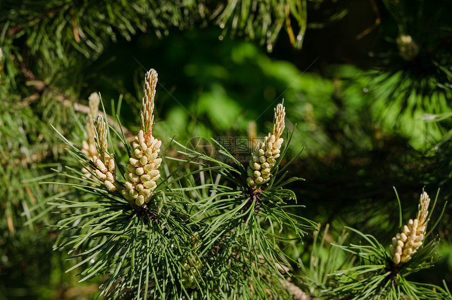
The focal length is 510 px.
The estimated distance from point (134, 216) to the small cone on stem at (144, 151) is five centimetres.
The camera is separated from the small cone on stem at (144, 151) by thirty-five centimetres.
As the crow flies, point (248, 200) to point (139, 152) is nine centimetres.
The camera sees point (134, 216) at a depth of thirty-seven centimetres.
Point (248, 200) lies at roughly thirty-nine centimetres from the camera.
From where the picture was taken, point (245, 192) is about thirty-nine centimetres away.
